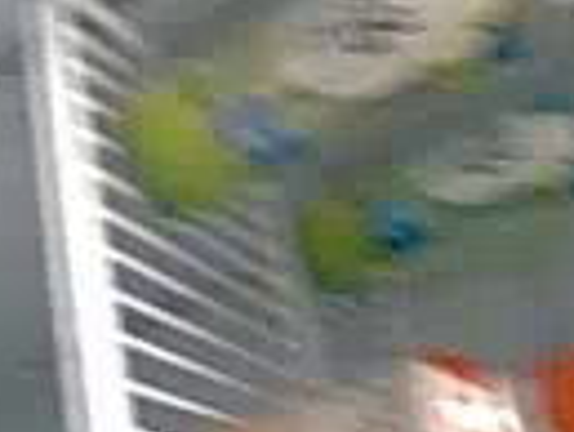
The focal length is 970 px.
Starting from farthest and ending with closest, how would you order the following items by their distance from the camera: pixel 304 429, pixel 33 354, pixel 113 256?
pixel 33 354
pixel 113 256
pixel 304 429

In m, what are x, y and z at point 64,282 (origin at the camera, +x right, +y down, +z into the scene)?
(-0.075, 0.022, 0.316)

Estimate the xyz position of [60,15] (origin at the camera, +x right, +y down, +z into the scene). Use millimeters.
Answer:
(-91, -80, 382)

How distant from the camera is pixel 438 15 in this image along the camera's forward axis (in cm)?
33.0

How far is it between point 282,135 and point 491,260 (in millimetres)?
309

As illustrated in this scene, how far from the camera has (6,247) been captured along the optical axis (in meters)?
0.575

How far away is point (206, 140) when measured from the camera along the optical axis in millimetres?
361

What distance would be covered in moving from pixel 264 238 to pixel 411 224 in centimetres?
6.9

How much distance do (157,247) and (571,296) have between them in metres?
0.314

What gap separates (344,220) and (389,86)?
14.9 cm

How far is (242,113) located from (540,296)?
1.037ft

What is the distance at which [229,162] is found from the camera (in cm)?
36.3

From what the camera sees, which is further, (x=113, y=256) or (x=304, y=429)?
(x=113, y=256)

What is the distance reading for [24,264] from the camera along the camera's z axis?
23.61 inches

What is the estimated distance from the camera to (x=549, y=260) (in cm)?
61.5

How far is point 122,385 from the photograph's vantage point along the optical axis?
11.95 inches

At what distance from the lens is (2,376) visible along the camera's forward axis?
752 millimetres

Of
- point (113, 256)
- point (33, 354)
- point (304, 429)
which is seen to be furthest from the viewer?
point (33, 354)

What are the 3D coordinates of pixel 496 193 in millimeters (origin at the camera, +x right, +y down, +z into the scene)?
(92, -9, 459)

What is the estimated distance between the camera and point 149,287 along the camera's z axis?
36.4 centimetres

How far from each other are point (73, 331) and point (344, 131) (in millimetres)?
123

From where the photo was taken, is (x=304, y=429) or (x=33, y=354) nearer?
(x=304, y=429)
